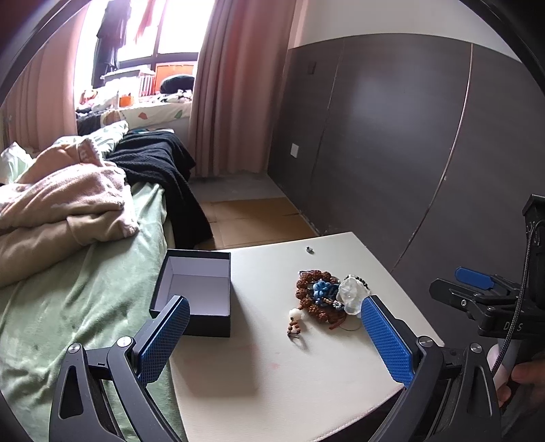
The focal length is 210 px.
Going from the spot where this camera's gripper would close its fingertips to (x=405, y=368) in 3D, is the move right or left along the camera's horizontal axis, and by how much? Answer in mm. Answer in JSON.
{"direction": "right", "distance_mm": 50}

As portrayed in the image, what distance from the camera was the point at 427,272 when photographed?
1.995ft

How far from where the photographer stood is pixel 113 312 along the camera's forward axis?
239 millimetres

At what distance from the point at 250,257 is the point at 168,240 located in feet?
1.335

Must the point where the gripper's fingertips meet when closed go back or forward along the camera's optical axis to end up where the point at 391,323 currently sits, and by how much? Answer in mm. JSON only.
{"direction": "back", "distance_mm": 53}

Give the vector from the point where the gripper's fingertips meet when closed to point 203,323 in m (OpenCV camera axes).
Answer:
(-0.087, 0.073, 0.102)

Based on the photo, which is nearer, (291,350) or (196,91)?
(291,350)

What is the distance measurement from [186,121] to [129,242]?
134.9cm

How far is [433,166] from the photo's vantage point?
1.758 feet

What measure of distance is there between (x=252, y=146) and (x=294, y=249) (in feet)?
4.540

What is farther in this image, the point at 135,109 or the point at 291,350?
the point at 135,109

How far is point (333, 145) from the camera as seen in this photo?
101.3 centimetres

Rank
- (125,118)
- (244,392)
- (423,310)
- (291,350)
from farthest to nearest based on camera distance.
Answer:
(125,118), (423,310), (291,350), (244,392)

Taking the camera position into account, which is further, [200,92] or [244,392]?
[200,92]

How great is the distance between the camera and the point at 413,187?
0.634m

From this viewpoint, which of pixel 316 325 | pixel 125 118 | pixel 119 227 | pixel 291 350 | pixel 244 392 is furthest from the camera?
pixel 125 118

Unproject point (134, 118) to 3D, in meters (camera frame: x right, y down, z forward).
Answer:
(-1.056, -0.891, 1.135)

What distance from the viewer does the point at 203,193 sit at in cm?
144.9

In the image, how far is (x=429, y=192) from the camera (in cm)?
57.5

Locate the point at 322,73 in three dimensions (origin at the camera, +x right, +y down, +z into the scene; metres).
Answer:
(0.287, -0.974, 0.951)

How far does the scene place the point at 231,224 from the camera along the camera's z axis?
1.214 m

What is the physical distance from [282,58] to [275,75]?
0.165m

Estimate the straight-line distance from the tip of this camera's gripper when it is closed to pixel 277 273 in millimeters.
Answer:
249

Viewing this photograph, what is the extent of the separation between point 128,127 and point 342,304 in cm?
174.1

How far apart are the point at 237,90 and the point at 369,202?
120.8 cm

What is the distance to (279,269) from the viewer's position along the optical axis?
38.7 centimetres

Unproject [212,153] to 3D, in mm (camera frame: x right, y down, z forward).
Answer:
(-478, -645, 1487)
